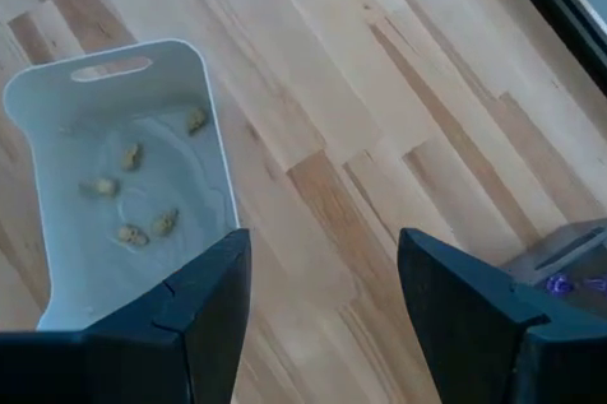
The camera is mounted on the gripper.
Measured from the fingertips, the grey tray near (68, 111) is 29.3 cm away.
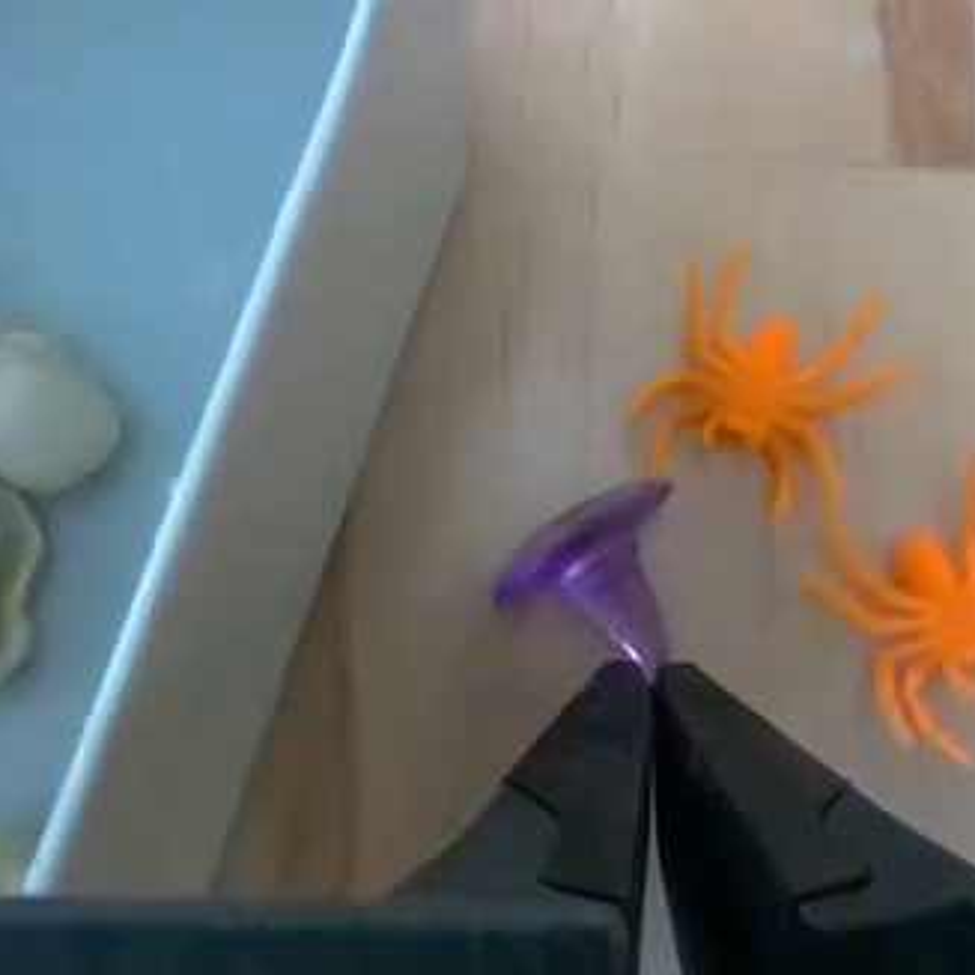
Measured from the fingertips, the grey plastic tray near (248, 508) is 5.4 cm away.
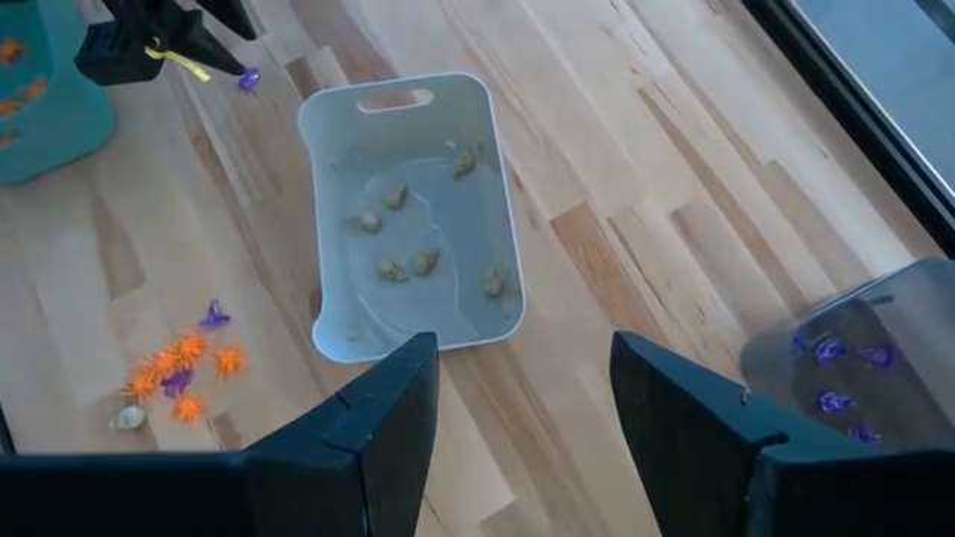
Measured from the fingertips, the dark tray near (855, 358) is 39.4 cm away.
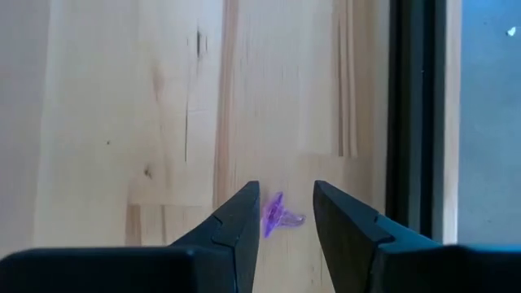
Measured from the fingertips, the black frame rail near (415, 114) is 8.7 cm away.
